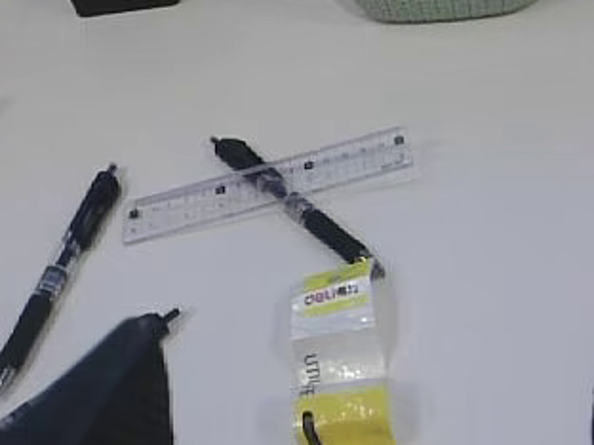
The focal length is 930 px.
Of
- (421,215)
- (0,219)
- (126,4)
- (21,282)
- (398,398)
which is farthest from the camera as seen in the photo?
(126,4)

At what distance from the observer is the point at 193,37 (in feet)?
2.05

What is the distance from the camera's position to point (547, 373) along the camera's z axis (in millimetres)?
401

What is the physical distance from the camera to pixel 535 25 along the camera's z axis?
55.2 centimetres

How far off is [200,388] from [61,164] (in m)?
0.19

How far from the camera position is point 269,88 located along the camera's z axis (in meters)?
0.57

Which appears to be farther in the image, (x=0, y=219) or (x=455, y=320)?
(x=0, y=219)

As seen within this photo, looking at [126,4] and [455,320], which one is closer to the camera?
[455,320]

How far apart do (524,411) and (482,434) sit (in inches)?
0.79

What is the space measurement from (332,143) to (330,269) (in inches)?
3.51

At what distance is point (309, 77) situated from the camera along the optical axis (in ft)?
1.87

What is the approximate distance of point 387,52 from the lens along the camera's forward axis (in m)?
0.57

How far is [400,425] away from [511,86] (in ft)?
0.71

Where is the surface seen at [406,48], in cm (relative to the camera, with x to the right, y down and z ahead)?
(6.7, -10.7, 56.6)

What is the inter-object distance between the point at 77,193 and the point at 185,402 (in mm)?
165

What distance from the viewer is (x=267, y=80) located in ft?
1.89

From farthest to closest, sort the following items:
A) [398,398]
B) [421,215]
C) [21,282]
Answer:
[21,282] → [421,215] → [398,398]

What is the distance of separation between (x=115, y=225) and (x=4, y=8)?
0.26m

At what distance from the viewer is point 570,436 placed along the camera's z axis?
380 millimetres

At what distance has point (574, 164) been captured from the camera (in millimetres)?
473

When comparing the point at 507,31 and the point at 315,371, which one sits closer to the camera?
the point at 315,371

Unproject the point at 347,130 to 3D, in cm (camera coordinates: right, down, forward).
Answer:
(2.8, -5.2, 52.8)

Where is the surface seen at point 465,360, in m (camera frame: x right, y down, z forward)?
(0.074, 0.061, 0.415)
